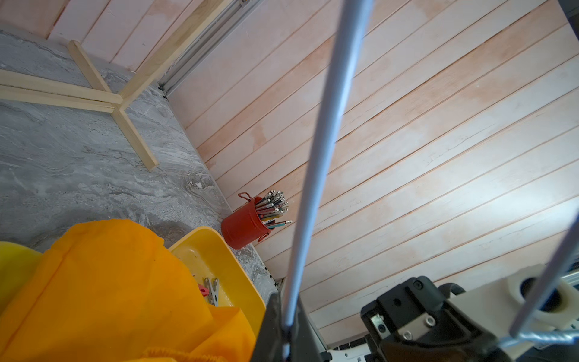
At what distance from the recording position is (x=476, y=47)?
0.516 meters

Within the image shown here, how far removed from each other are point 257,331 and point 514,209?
72.8 cm

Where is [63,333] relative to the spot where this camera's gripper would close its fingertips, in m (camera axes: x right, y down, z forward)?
(-0.139, 0.037, 0.032)

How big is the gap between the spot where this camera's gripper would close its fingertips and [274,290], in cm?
57.5

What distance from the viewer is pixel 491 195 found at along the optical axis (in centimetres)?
55.6

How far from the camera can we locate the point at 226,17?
580 millimetres

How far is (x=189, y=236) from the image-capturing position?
0.349 meters

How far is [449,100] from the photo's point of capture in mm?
543

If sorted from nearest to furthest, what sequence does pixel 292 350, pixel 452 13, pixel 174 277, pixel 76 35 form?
pixel 292 350 < pixel 174 277 < pixel 76 35 < pixel 452 13

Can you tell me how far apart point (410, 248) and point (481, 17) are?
23.25 inches

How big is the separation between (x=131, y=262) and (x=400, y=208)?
0.644 m

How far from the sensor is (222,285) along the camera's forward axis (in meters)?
0.431

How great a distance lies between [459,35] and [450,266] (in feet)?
1.942

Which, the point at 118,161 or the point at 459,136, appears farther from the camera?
the point at 459,136

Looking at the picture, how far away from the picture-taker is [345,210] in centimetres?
63.9

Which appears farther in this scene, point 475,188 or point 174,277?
point 475,188

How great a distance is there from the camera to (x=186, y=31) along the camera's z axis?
345mm

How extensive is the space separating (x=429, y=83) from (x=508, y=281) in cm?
54.5

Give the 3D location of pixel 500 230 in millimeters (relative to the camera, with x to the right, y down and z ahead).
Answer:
(602, 117, 563)

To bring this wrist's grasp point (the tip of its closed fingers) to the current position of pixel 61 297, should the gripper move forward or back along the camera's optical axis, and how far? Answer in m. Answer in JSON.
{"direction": "forward", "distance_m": 0.040}

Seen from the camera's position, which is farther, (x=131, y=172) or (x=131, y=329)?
(x=131, y=172)

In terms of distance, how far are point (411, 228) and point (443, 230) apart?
0.084 m

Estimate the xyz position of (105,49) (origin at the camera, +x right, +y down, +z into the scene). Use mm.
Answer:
(-409, -291, 463)

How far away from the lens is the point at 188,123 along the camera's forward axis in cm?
67.5

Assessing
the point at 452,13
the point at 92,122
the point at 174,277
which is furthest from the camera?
the point at 452,13

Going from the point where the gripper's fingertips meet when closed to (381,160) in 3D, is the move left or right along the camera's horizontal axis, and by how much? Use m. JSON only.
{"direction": "right", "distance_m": 0.286}

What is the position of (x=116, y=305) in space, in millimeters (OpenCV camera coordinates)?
(-133, 89, 161)
